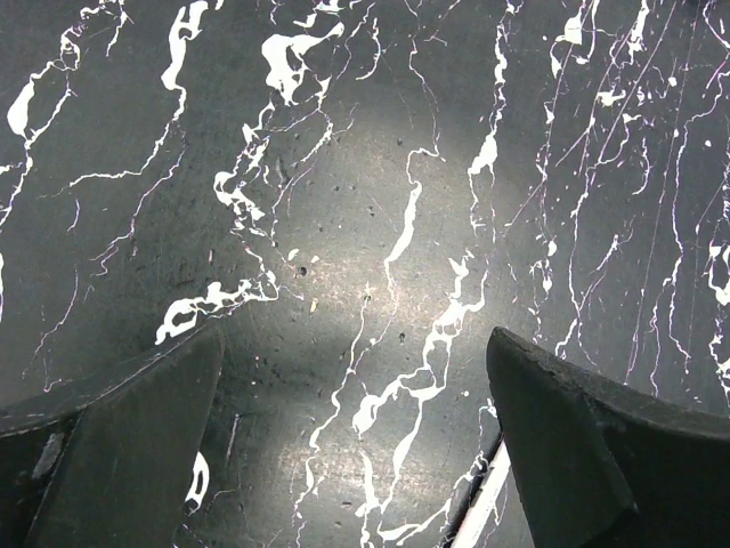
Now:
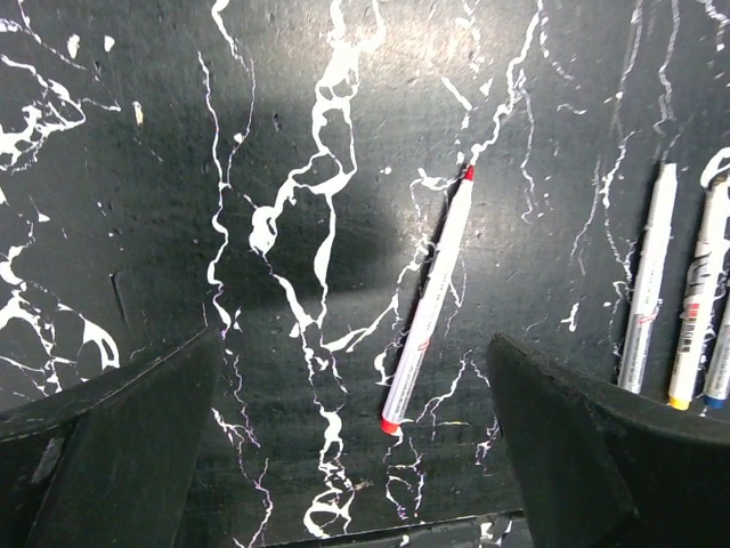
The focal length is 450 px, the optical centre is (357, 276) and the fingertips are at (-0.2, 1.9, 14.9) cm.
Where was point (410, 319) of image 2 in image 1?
[456, 526]
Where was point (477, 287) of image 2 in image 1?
[514, 510]
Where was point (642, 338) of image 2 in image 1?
out of view
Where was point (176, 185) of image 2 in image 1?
[317, 360]
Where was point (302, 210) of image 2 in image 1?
[399, 406]
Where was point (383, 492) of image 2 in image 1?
out of view
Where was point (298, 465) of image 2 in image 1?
out of view
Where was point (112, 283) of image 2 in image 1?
[234, 423]
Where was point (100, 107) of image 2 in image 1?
[291, 294]
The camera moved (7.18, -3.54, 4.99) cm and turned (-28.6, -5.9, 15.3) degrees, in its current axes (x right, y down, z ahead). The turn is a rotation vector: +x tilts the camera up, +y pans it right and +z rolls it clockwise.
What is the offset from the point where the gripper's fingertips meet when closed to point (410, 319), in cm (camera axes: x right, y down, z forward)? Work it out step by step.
In image 1: (456, 526)
Lens distortion: small
With the camera's turn undone = (456, 526) rotated by (28.6, 5.9, -15.3) degrees = (521, 249)
Disparity in x = 521 − 410 = 111 px
Pixels from centre = 521 − 357 = 164 px
Depth = (focal length × move right − pixels from centre × move ahead) / disparity = (450 × 7.18 − 164 × 4.99) / 111 = (3231 − 818.36) / 111 = 2412.64 / 111 = 21.7 cm
Right of the camera = (x − centre x) × depth / focal length = (410 − 357) × 21.7 / 450 = 2.6 cm
Down from the camera = (y − centre y) × depth / focal length = (319 − 276) × 21.7 / 450 = 2.1 cm
Offset = (right, down, depth) − fingertips = (2.6, 2.1, 21.7) − (-0.2, 1.9, 14.9) = (2.8, 0.2, 6.8) cm
Would closing now pinch that exact spot? no
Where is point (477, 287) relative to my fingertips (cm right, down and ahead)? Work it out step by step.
In image 1: (514, 510)
Lens distortion: small
With the camera's turn undone = (514, 510) rotated by (28.6, 5.9, -15.3) degrees = (575, 222)
Disparity in x = 575 − 477 = 98 px
Pixels from centre = 575 − 357 = 218 px
Depth = (focal length × move right − pixels from centre × move ahead) / disparity = (450 × 7.18 − 218 × 4.99) / 98 = (3231 − 1087.82) / 98 = 2143.18 / 98 = 21.9 cm
Right of the camera = (x − centre x) × depth / focal length = (477 − 357) × 21.9 / 450 = 5.8 cm
Down from the camera = (y − centre y) × depth / focal length = (287 − 276) × 21.9 / 450 = 0.5 cm
Offset = (right, down, depth) − fingertips = (5.8, 0.5, 21.9) − (-0.2, 1.9, 14.9) = (6.0, -1.4, 7.0) cm
Would closing now pinch that exact spot? no
